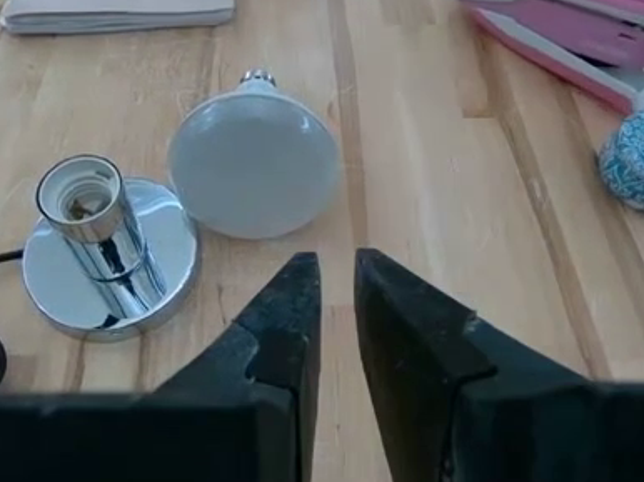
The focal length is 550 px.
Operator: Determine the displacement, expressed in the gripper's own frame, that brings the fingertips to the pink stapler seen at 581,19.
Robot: 7.5 in to the right, 1.6 in up, 11.4 in forward
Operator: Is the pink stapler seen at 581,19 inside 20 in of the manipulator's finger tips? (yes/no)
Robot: Yes
